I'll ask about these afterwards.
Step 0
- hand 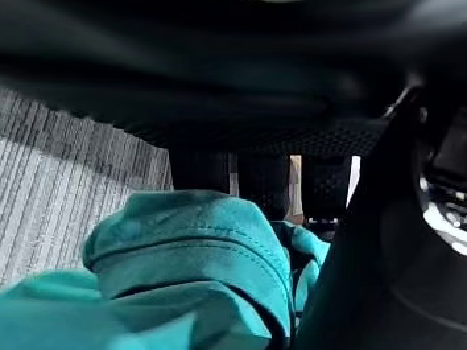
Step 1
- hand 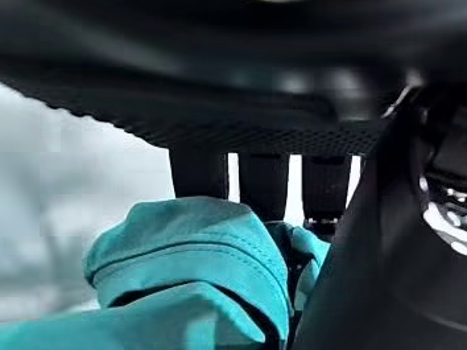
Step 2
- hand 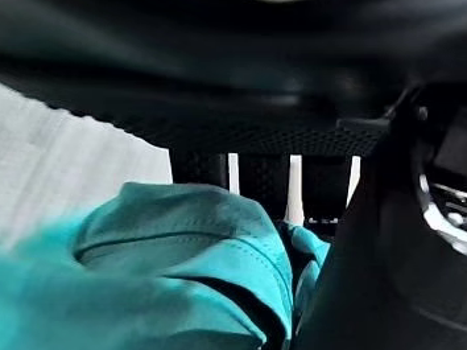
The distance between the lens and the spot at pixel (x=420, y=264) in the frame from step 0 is 0.06 metres.
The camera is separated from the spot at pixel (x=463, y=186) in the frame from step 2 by 0.07 metres.
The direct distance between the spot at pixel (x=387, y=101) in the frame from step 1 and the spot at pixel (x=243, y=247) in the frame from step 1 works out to 0.06 metres.
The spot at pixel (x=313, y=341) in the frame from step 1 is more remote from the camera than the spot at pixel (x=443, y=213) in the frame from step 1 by 0.02 metres.
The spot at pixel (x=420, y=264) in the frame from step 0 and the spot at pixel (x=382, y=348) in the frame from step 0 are 0.02 metres apart.
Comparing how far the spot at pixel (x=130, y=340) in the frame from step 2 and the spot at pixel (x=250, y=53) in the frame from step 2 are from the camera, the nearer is the spot at pixel (x=250, y=53) in the frame from step 2.
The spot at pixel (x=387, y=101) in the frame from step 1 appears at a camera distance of 0.07 metres.
